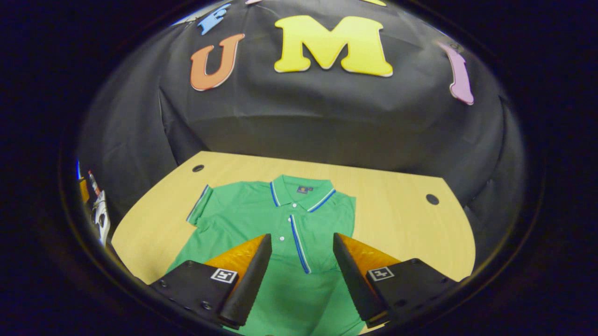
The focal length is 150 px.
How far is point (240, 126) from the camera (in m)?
0.503
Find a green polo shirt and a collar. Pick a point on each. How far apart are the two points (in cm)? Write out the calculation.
Green polo shirt: pixel (293, 208), depth ~ 34.4 cm
Collar: pixel (312, 202), depth ~ 36.5 cm
Gap across the image ~ 4.7 cm
Depth gap = 36.5 - 34.4 = 2.1 cm
Total distance = sqrt(gap across the image**2 + depth gap**2) = sqrt(4.7**2 + 2.1**2) = 5.1 cm
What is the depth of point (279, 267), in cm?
20.9
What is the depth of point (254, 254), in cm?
10.0
